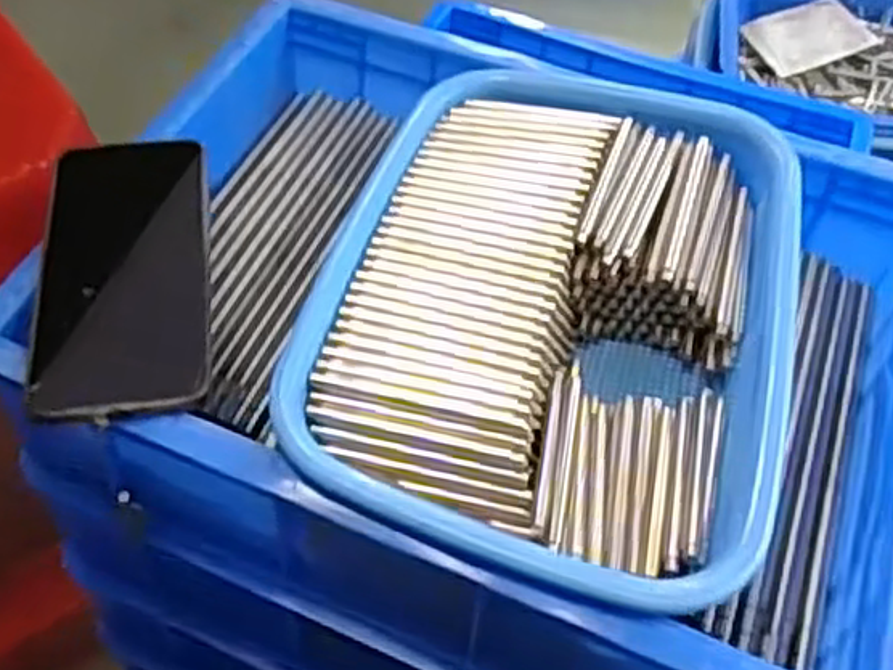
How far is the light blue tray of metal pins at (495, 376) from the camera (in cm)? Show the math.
Edges: (533, 69), (533, 583)
Real size ≈ 25.2 cm
Size in the image = 583 - 69 = 514 px
Focal length ≈ 1040 px
Distance from the camera = focal length * real size / size in the image = 1040 * 25.2 / 514 = 51.0 cm
